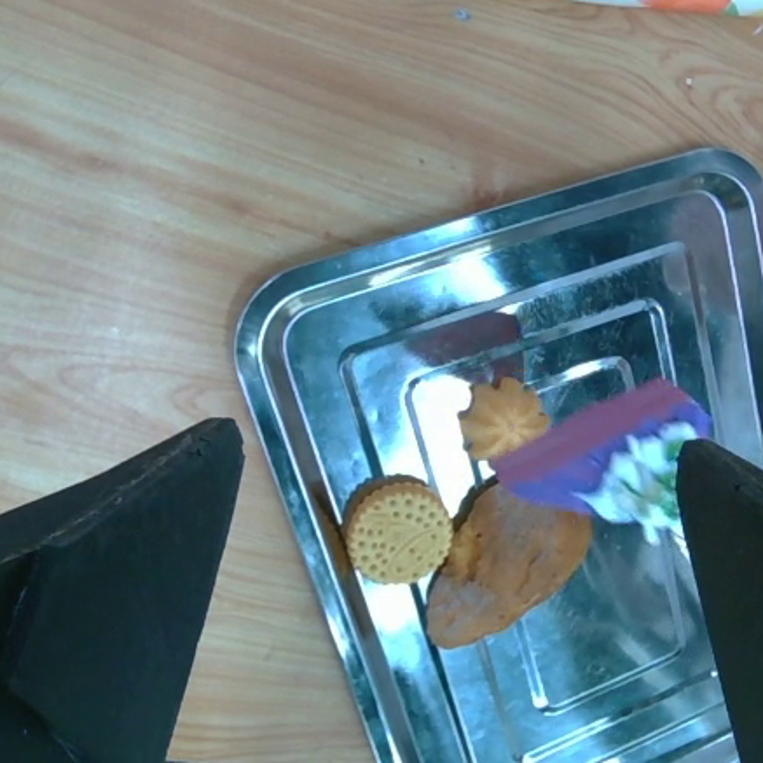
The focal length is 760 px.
- Want the tray @ [598, 287] closer to the image centre? Push it from which side, right or left?
- Right.
- Which arrow key, right or left, moves a cursor on this image from the round cookie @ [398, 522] toward the brown pastry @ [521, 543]?
- Right.
- Sweeping your eyes across the image from left to right, which do you reach first, the brown pastry or the round cookie?
- The round cookie.
- To get the tray @ [598, 287] out of the picture by the shortest sideways route, do I slide it right or left?
- Right.
